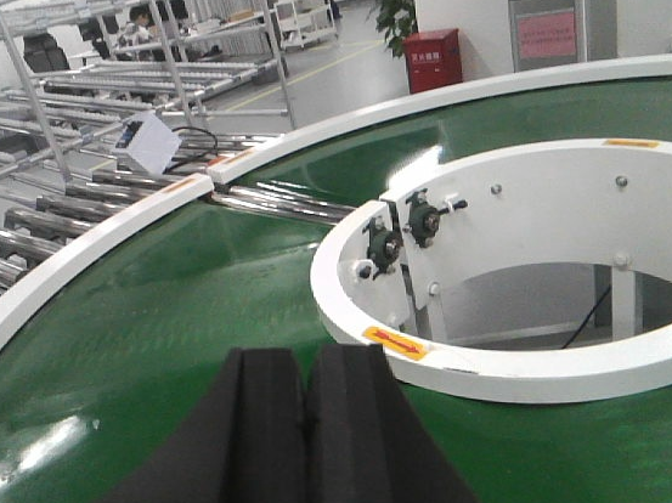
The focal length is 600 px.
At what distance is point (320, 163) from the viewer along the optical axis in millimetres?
1366

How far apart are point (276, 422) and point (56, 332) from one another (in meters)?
0.927

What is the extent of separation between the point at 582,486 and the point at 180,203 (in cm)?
100.3

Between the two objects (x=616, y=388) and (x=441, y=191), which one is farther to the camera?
(x=441, y=191)

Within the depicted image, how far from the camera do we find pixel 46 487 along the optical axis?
2.045 feet

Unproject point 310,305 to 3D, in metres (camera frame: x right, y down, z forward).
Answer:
(-0.036, 0.076, 0.836)

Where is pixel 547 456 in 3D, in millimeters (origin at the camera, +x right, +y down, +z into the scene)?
(182, 177, 536)

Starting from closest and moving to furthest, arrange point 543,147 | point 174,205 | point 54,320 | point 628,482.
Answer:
point 628,482, point 54,320, point 543,147, point 174,205

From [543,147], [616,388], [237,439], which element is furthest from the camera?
[543,147]

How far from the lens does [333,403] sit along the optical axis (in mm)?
100

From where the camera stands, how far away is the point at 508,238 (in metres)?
1.128

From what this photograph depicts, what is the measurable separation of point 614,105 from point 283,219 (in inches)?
29.33

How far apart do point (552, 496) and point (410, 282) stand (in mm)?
591

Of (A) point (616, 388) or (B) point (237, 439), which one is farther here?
(A) point (616, 388)

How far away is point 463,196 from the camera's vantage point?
1.082 m

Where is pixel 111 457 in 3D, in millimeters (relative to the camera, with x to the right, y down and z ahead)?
(-244, 224, 645)

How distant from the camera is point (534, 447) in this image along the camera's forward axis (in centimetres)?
54.6

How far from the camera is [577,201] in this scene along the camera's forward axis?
1069 mm

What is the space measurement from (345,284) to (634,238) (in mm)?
516

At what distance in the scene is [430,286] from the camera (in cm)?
111.1

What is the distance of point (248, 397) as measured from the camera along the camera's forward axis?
0.339ft

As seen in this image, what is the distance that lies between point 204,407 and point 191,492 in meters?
0.023

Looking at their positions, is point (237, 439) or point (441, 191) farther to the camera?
point (441, 191)
